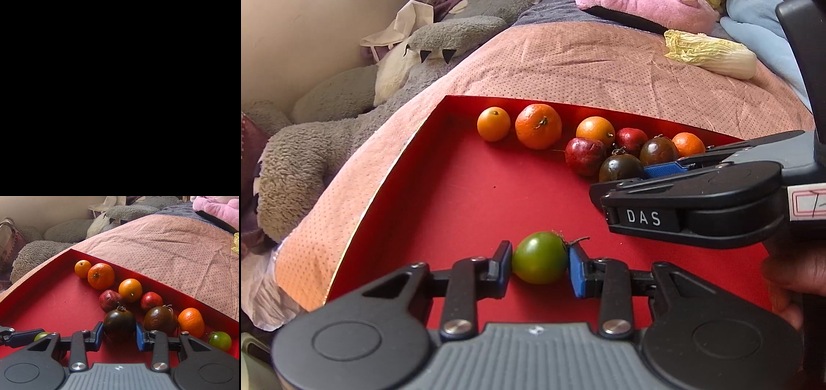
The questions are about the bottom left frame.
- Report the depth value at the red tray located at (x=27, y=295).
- 20.6 cm
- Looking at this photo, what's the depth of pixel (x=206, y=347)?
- 6.6 cm
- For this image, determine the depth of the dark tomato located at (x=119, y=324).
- 12.6 cm
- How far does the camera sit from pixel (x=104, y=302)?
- 17.0 cm
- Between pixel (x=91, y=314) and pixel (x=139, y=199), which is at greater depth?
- Pixel (x=139, y=199)
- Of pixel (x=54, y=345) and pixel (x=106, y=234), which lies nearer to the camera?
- Pixel (x=54, y=345)
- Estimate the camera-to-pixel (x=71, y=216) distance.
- 101.3 cm
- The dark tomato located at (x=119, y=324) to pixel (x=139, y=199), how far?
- 126.2 cm
